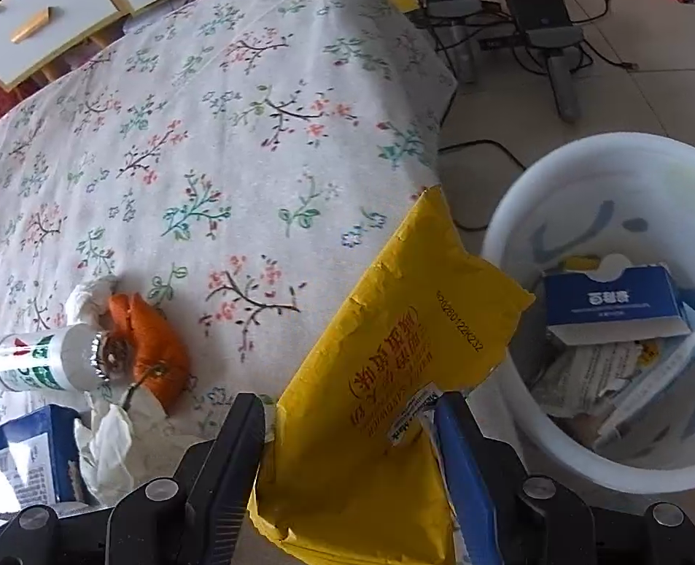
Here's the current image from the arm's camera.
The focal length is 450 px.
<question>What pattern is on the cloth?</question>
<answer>Small flowering branches</answer>
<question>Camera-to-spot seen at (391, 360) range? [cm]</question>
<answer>11.0 cm from the camera.</answer>
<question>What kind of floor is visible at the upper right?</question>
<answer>Pale tiled floor</answer>
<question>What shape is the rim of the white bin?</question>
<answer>The rim of the bin is round.</answer>
